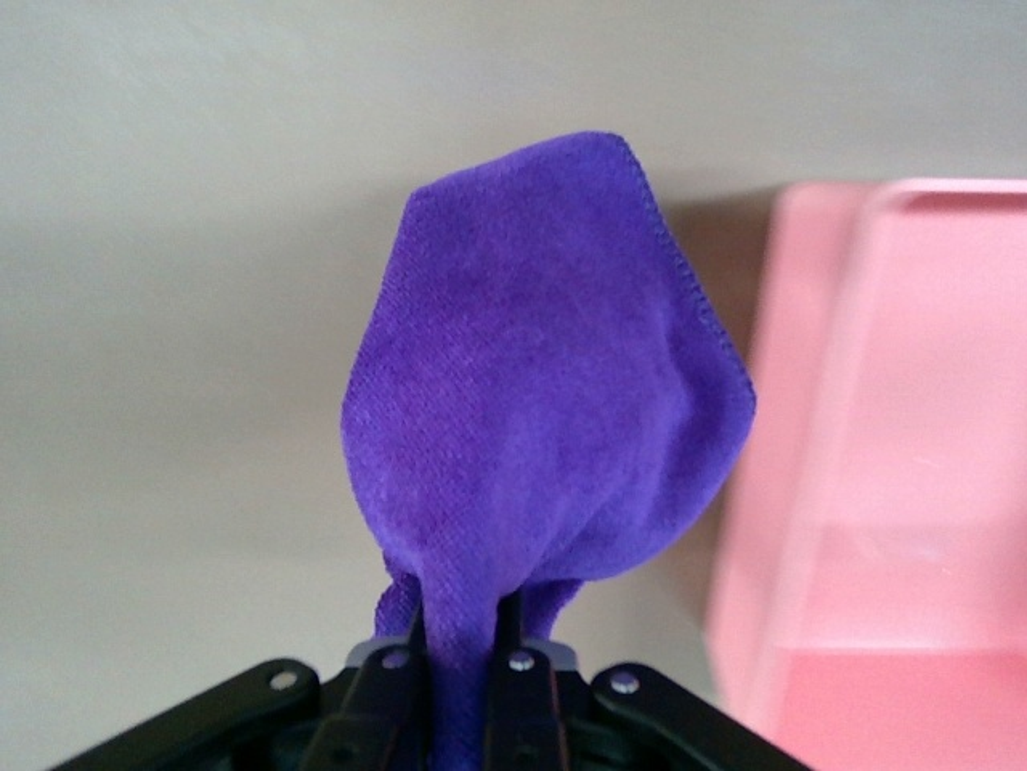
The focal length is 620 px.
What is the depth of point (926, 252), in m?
0.308
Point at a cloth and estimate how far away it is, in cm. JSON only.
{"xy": [551, 402], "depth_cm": 14.9}
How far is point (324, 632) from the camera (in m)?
0.410
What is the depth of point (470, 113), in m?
0.286
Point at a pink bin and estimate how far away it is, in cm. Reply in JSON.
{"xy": [868, 606], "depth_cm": 39.9}
